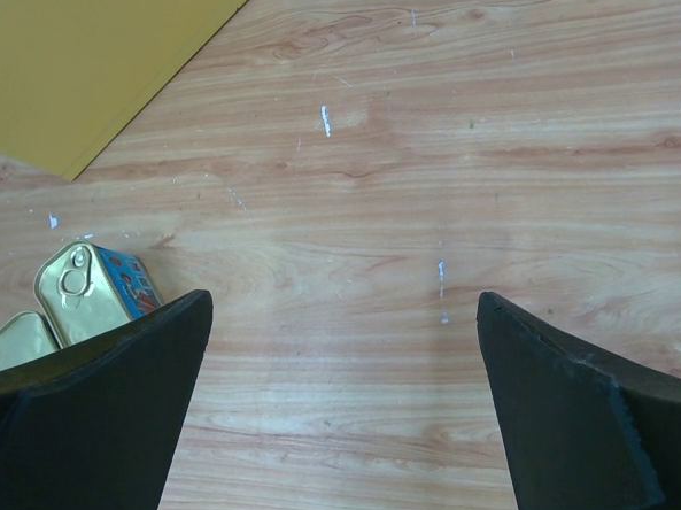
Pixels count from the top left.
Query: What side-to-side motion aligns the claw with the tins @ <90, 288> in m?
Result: left: 0.178
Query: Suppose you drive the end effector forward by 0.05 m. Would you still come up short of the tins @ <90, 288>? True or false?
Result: True.
